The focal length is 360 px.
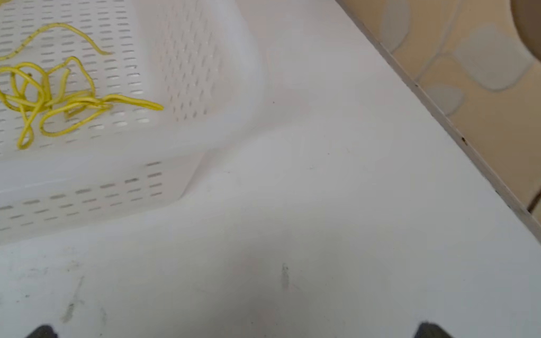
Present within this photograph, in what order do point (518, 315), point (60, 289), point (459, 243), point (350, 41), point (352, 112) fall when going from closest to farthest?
point (60, 289) → point (518, 315) → point (459, 243) → point (352, 112) → point (350, 41)

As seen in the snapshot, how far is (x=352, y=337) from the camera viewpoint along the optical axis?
0.658 feet

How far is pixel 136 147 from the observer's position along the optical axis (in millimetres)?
118

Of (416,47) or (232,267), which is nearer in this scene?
(232,267)

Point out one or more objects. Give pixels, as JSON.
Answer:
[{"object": "yellow cables", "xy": [39, 82]}]

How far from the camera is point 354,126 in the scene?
0.285 metres

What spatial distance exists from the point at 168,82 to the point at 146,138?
0.137m

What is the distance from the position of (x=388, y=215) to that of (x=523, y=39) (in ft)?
0.605

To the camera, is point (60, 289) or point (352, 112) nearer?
point (60, 289)

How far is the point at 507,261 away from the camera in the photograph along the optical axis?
24.2 cm

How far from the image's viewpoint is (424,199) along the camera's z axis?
0.258m

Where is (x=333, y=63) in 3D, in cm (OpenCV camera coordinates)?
(5.6, -9.0, 32.4)

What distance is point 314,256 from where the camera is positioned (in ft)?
0.727

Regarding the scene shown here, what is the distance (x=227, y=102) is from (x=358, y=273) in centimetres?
13.4

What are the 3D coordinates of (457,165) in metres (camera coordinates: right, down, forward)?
(0.136, -0.004, 0.280)

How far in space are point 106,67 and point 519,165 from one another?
355mm

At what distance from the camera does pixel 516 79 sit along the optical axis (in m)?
0.312

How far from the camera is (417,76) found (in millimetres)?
406
